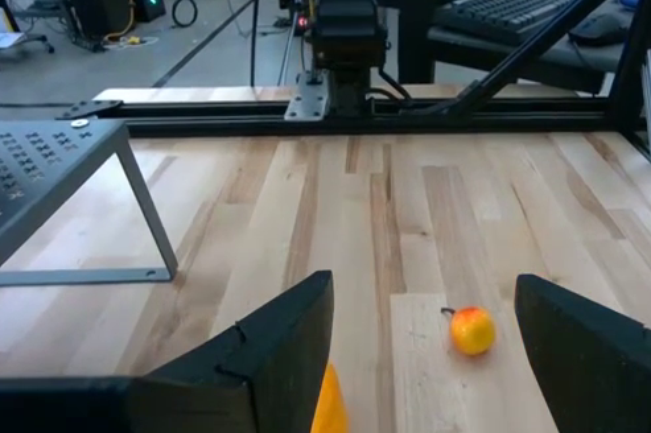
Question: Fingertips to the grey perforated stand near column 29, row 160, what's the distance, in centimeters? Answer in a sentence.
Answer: The separation between the fingertips and the grey perforated stand near column 29, row 160 measures 24.7 centimeters.

